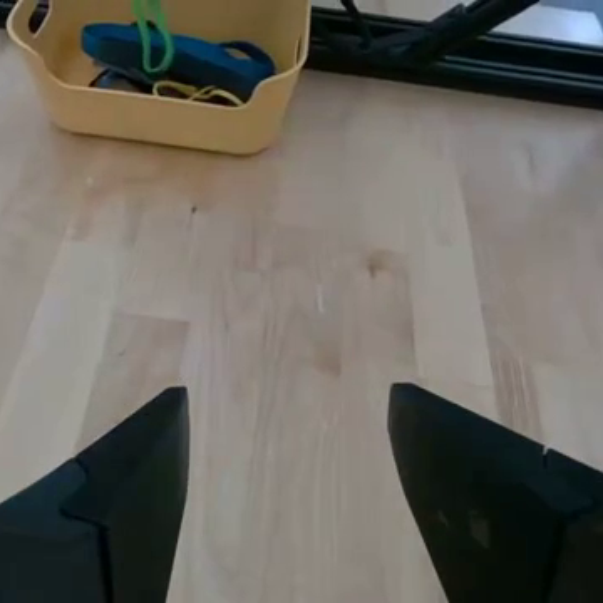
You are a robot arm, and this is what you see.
Query: How far does the hand need to go straight ahead to be even with the half-hidden yellow bin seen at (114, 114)? Roughly is fine.
Result: 32 centimetres
Query: Operator check: the half-hidden yellow bin left or right of TCP?
Result: left
Query: Tell me whether the hand should shift up or down, as the wrist camera sees it, to point at the half-hidden yellow bin.
Result: up
